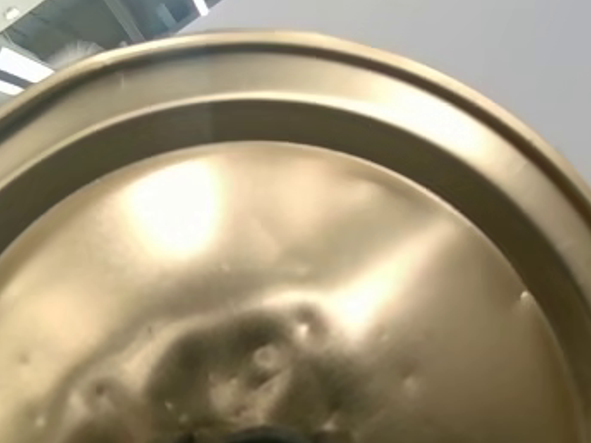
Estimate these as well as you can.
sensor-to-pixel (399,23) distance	39.9 cm
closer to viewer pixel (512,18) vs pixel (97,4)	Pixel (512,18)
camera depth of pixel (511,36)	39.0 cm
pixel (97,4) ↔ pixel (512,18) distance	272.5 cm
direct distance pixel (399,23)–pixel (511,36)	6.4 cm
